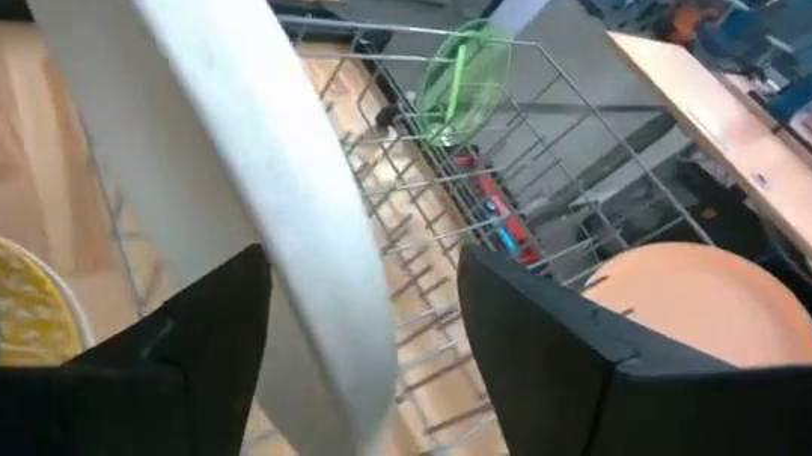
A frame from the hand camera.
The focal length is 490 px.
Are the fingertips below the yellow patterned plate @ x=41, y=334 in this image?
No.
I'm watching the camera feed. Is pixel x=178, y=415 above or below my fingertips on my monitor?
Below.
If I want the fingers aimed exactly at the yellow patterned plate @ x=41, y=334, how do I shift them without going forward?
191 millimeters left, 137 millimeters down.
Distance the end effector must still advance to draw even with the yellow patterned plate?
150 millimeters.
